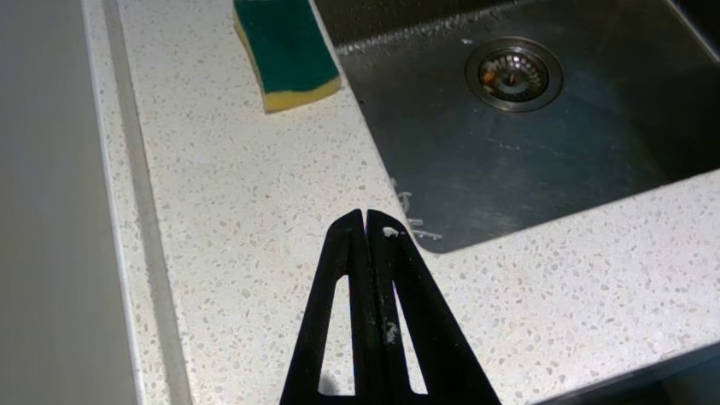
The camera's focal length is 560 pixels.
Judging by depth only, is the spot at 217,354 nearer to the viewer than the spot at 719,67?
yes

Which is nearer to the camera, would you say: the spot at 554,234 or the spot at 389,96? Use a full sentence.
Of the spot at 554,234 and the spot at 389,96, nearest the camera position is the spot at 554,234.

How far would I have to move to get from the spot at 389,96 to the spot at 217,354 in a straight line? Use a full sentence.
From the spot at 389,96 to the spot at 217,354 it is 45.8 cm.

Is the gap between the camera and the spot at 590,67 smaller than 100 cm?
yes

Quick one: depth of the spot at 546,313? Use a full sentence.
The range from the camera to the spot at 546,313 is 32.8 cm.

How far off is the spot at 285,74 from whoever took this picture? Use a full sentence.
The spot at 285,74 has a depth from the camera of 39.7 cm.

